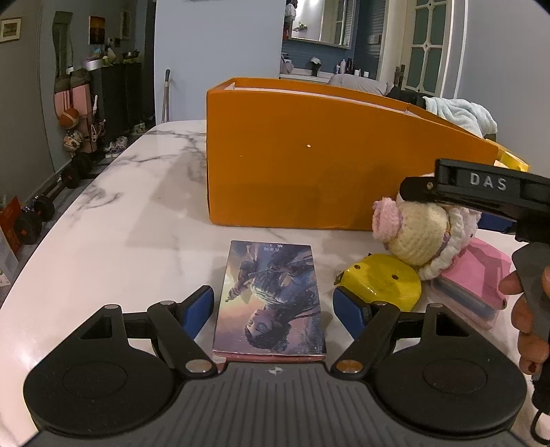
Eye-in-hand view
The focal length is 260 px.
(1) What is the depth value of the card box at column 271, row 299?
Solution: About 12 centimetres
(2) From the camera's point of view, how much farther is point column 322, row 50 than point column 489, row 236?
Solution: About 151 centimetres
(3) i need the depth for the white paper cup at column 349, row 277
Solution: No white paper cup in view
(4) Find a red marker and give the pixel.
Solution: Not visible
